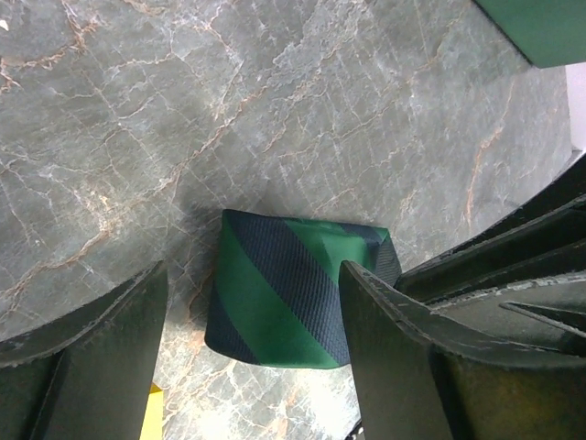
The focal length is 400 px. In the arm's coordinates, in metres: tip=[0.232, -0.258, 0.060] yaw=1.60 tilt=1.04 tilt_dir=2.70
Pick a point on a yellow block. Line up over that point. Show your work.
Yellow block: at (156, 421)
Spot straight below the gripper: (221, 265)
Error right in the image ≈ -0.022 m
Error up in the image ≈ -0.066 m
Image right, in the arm's axes = (cos(yaw), sin(yaw)) = (cos(1.60), sin(1.60)) = (-0.029, 1.000)
Image up, in the arm's axes = (-sin(yaw), cos(yaw)) = (-1.000, -0.029)
Move = error right × image right + error up × image up = -0.022 × (-0.029, 1.000) + (-0.066) × (-1.000, -0.029) = (0.067, -0.020) m
Goal = tip + move = (0.232, -0.258) + (0.067, -0.020) = (0.299, -0.278) m
Distance to move = √(0.067² + (-0.020)²) = 0.070 m
Already lined up (within 0.02 m)? 0.070 ≥ 0.02, so no
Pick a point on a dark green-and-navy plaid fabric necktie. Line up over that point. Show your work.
Dark green-and-navy plaid fabric necktie: at (275, 327)
Spot straight below the gripper: (221, 265)
Error right in the image ≈ 0.011 m
Error up in the image ≈ -0.024 m
Image right, in the arm's axes = (cos(yaw), sin(yaw)) = (cos(1.60), sin(1.60)) = (-0.029, 1.000)
Image up, in the arm's axes = (-sin(yaw), cos(yaw)) = (-1.000, -0.029)
Move = error right × image right + error up × image up = 0.011 × (-0.029, 1.000) + (-0.024) × (-1.000, -0.029) = (0.024, 0.012) m
Goal = tip + move = (0.232, -0.258) + (0.024, 0.012) = (0.256, -0.246) m
Distance to move = √(0.024² + 0.012²) = 0.027 m
Already lined up (within 0.02 m)? 0.027 ≥ 0.02, so no
